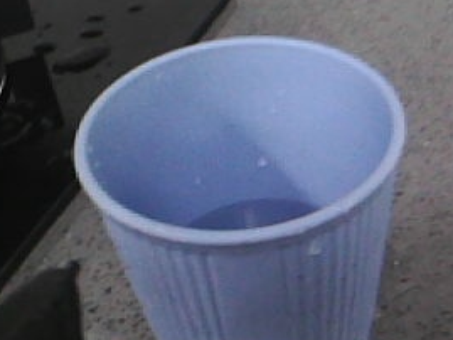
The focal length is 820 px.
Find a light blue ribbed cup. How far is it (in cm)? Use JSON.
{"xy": [223, 140], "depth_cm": 24.8}
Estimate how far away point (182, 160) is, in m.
0.243
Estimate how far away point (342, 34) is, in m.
0.440
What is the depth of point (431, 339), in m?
0.280
